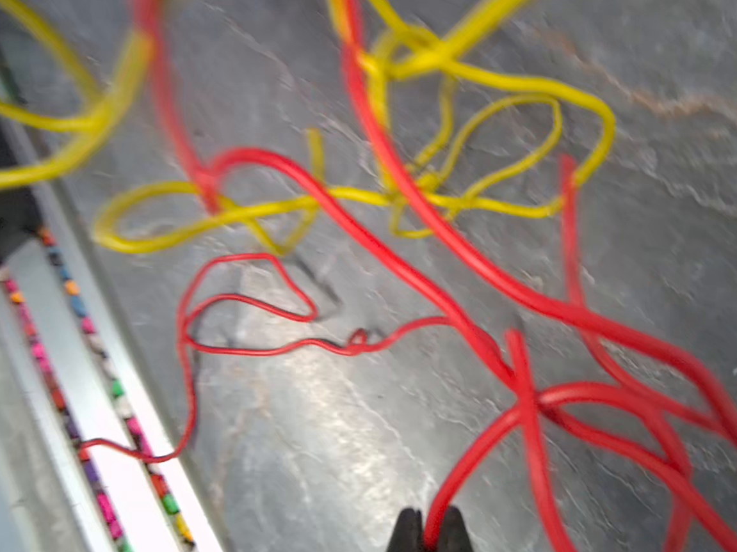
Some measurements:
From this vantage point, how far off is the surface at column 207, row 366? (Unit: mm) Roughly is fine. 219
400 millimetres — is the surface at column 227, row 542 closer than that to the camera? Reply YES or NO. YES
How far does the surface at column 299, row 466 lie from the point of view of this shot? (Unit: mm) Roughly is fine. 198
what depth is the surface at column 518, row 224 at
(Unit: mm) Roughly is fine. 185
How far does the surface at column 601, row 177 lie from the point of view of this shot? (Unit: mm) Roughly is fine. 178
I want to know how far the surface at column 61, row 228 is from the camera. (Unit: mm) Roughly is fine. 257
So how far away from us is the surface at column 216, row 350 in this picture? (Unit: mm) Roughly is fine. 206
